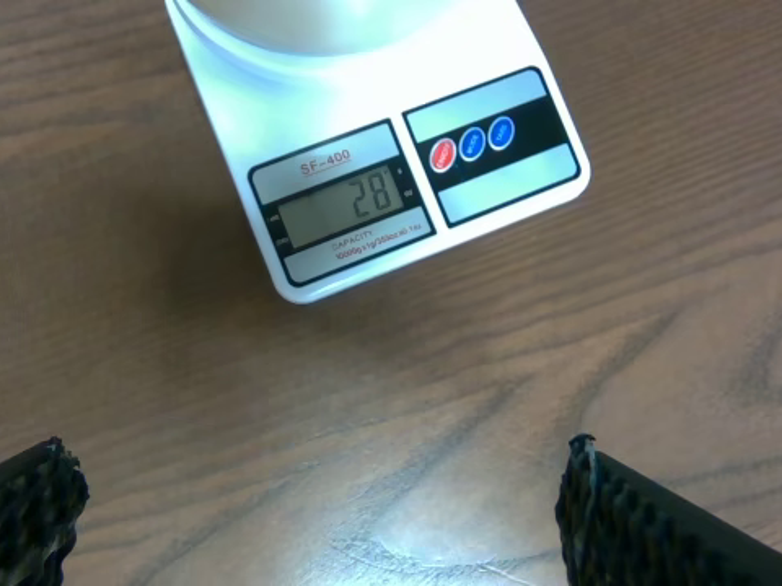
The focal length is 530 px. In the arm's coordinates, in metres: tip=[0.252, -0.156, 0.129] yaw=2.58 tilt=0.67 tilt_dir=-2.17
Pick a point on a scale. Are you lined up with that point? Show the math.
Scale: at (500, 139)
Where the gripper would land, going straight down: (311, 438)
Offset right in the image: about 0.083 m
Offset up in the image: about 0.131 m
Image right, in the arm's axes = (cos(yaw), sin(yaw)) = (cos(2.58), sin(2.58)) = (-0.846, 0.533)
Image up, in the arm's axes = (-sin(yaw), cos(yaw)) = (-0.533, -0.846)
Move = offset right * image right + offset up * image up = 0.083 * (-0.846, 0.533) + 0.131 * (-0.533, -0.846) = (-0.140, -0.067) m
New position = tip + move = (0.252, -0.156) + (-0.140, -0.067) = (0.112, -0.223) m
Length of the move = sqrt((-0.140)^2 + (-0.067)^2) = 0.155 m
Lined up (within 0.02 m)? 0.155 >= 0.02, so no
